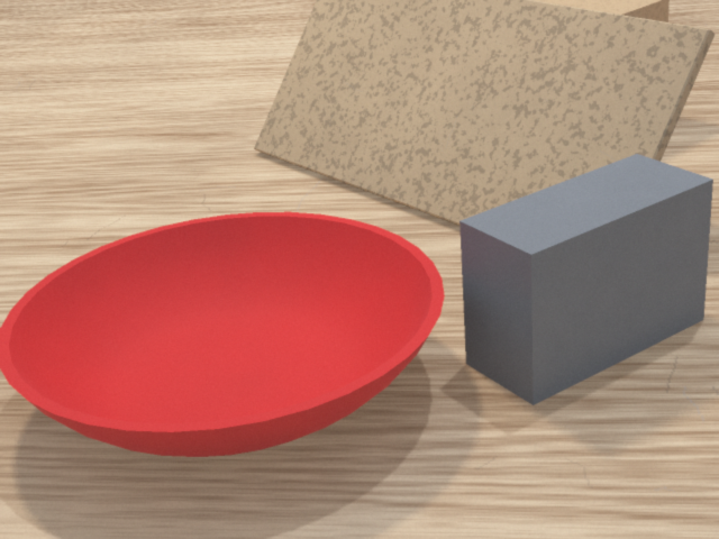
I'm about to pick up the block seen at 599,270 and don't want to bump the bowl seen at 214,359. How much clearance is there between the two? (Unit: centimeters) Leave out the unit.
0.5
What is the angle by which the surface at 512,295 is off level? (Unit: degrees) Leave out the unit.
90
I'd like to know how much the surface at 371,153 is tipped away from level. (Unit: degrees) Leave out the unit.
53
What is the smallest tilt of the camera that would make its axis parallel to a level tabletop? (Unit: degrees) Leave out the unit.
27
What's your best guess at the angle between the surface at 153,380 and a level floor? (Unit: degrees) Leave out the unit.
0
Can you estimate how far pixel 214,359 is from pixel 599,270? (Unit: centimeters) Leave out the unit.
10.2
